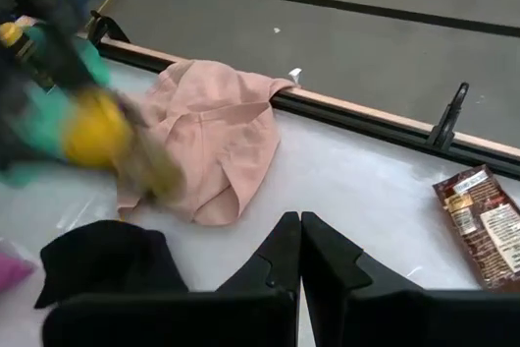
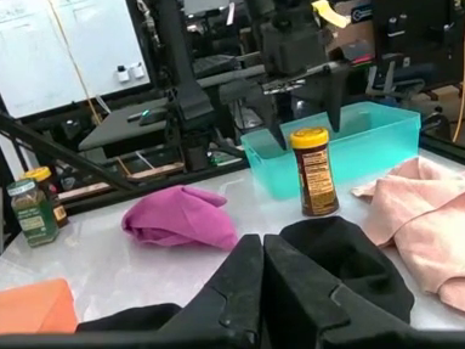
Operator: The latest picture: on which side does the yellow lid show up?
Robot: right
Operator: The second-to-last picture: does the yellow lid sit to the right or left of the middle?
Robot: left
